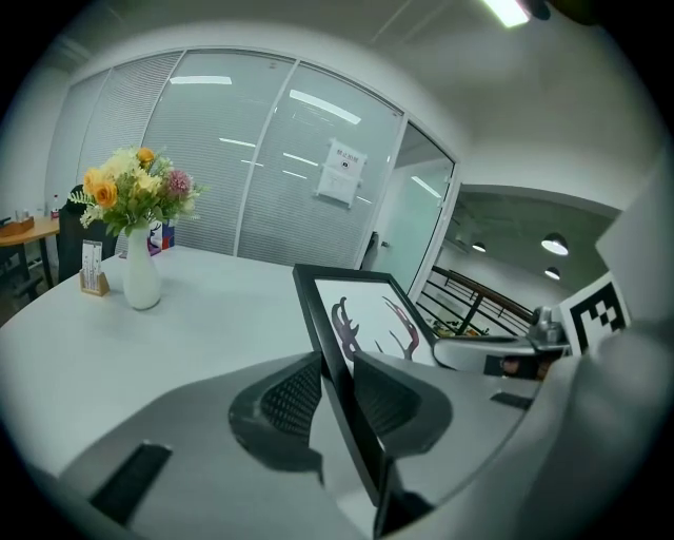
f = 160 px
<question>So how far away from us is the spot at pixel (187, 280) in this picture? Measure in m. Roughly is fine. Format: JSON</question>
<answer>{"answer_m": 0.43}</answer>
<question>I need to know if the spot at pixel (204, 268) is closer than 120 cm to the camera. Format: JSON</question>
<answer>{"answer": true}</answer>
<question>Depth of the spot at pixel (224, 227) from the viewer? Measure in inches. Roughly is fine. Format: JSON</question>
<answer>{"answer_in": 42}</answer>
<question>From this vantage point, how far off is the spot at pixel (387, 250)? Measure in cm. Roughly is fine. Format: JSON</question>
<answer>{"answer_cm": 241}</answer>
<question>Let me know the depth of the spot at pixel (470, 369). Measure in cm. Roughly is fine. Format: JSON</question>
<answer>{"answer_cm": 10}</answer>
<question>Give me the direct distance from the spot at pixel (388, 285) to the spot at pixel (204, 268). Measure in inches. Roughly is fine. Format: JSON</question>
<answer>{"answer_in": 27}</answer>
